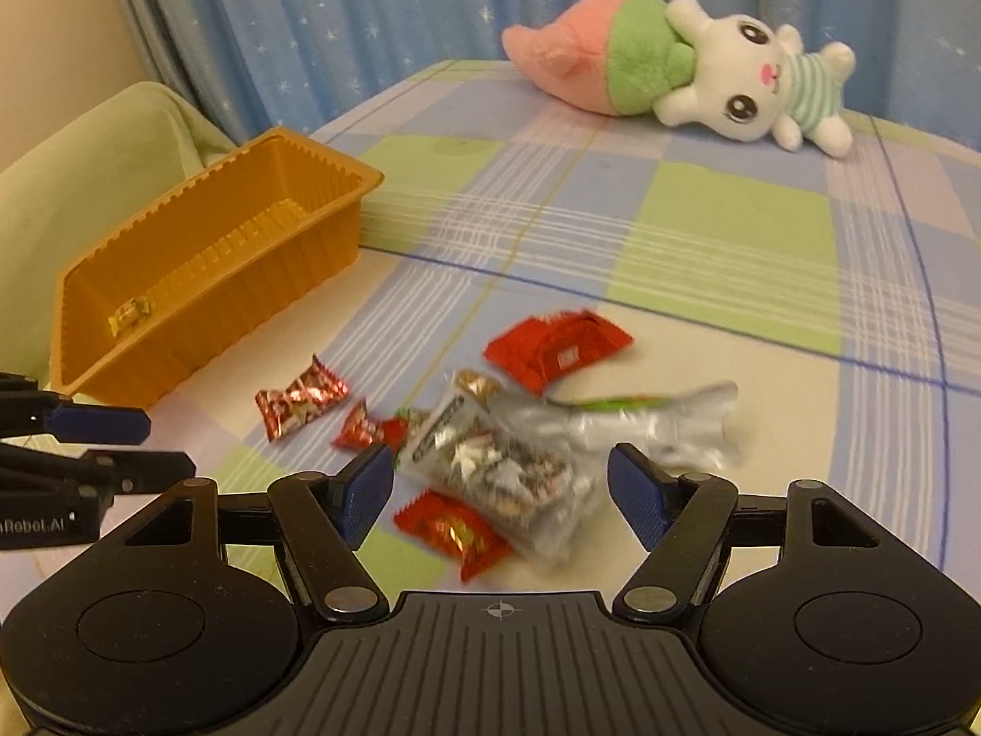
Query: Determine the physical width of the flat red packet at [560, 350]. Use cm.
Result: 3.4
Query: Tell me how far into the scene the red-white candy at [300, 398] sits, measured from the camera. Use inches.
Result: 10.7
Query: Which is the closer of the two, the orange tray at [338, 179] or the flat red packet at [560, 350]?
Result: flat red packet
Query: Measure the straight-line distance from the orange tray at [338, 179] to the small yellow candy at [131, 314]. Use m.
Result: 0.228
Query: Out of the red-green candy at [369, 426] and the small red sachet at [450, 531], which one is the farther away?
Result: red-green candy
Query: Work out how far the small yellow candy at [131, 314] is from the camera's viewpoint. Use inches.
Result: 14.5
